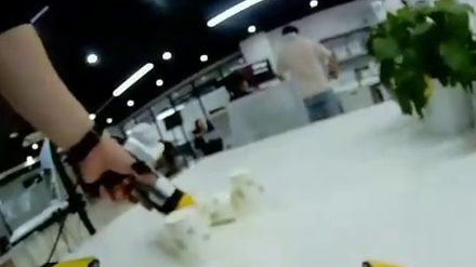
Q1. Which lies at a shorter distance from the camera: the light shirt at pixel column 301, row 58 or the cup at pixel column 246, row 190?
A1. The cup.

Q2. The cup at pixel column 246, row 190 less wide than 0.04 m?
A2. Nope.

